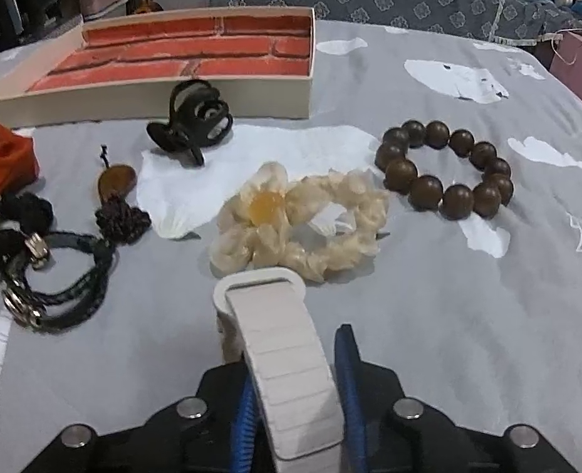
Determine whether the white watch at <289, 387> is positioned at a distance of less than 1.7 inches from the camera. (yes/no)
no
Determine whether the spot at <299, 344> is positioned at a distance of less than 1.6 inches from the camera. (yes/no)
no
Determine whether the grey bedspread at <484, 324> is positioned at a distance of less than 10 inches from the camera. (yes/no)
yes
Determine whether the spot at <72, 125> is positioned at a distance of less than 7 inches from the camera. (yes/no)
no
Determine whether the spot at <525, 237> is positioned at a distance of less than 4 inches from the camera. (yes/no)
no
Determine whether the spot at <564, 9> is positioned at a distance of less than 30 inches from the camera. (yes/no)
no
